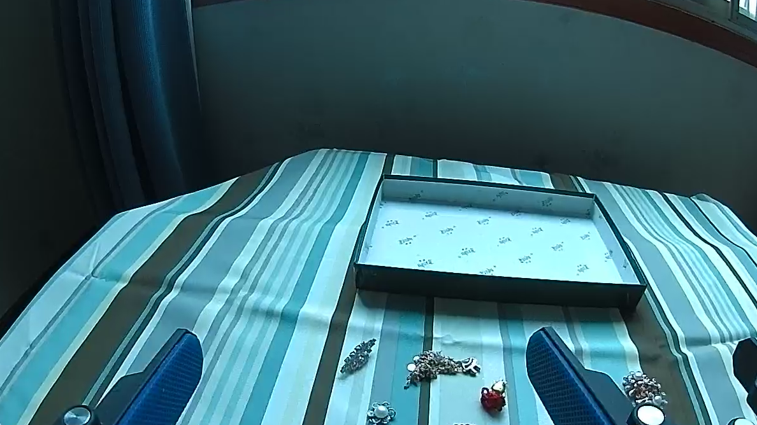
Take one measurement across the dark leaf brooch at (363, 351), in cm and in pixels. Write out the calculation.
Actual span ≈ 4.5 cm
Endpoints: (341, 375), (376, 339)
Apparent span = √((376 - 341)² + (375 - 339)²) = 50 px
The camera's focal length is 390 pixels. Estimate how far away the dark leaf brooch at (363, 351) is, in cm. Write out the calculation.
Depth = focal length · actual span / apparent span = 390 · 4.5 / 50 = 35.1 cm
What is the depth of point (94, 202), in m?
0.81
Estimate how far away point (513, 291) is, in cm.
38.1
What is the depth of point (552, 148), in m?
0.88
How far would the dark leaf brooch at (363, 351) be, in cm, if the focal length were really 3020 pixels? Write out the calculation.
Depth = focal length · actual span / apparent span = 3020 · 4.5 / 50 = 271.8 cm
